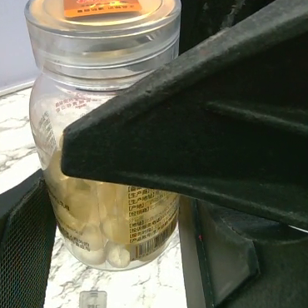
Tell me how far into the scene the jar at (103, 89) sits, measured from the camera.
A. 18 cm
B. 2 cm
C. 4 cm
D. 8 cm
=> D. 8 cm
